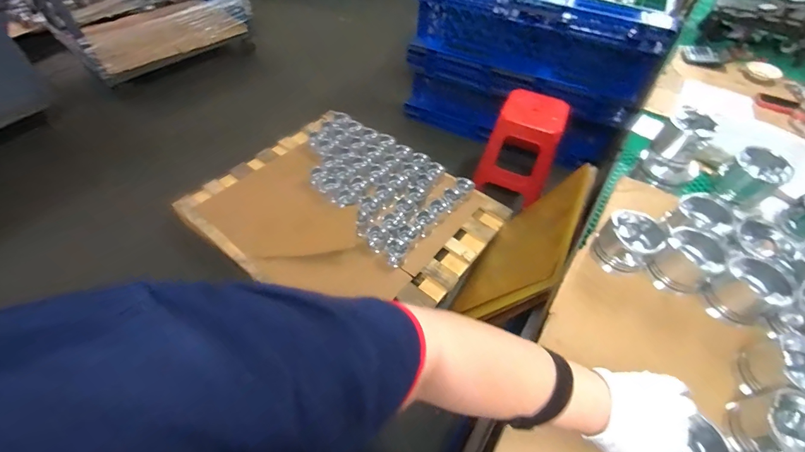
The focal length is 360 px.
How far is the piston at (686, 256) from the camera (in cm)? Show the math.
Edges: (646, 262), (726, 262)
Real size ≈ 13.7 cm
Apparent size = 726 - 646 = 80 px
Distance from the camera = focal length × real size / apparent size = 360 × 13.7 / 80 = 61.6 cm
